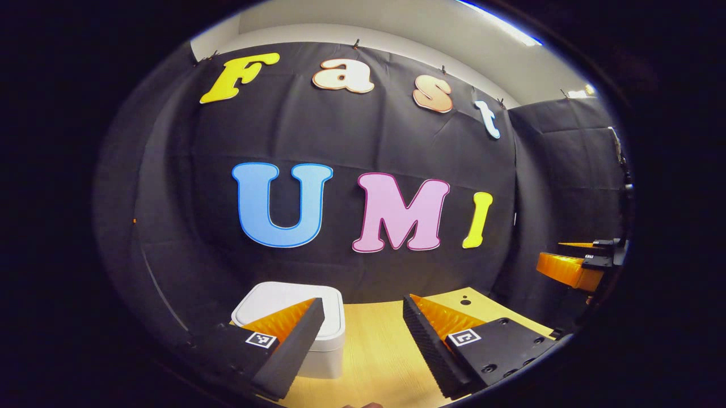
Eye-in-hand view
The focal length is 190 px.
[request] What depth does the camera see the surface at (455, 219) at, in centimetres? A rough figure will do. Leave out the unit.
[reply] 67
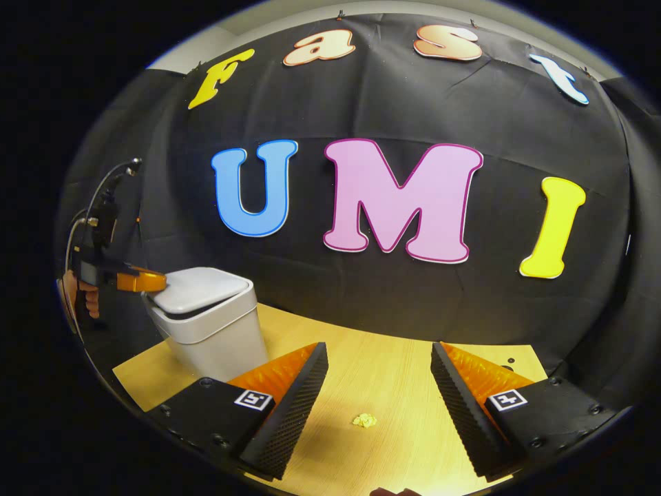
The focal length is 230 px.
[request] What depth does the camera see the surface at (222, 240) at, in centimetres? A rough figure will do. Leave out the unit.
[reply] 69
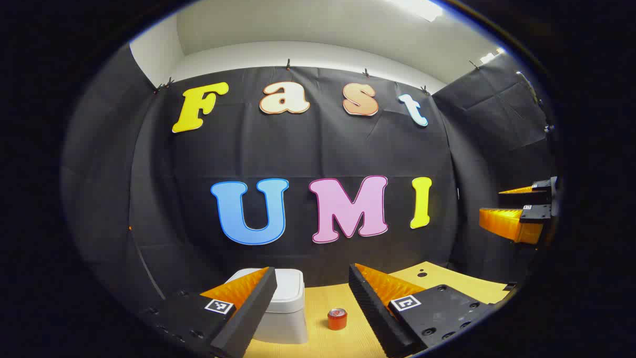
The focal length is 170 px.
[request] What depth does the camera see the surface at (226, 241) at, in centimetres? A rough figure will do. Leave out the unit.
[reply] 62
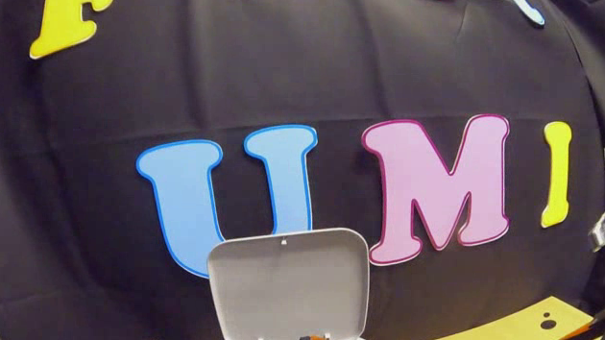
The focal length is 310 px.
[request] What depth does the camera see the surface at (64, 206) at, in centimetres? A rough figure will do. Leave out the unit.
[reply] 51
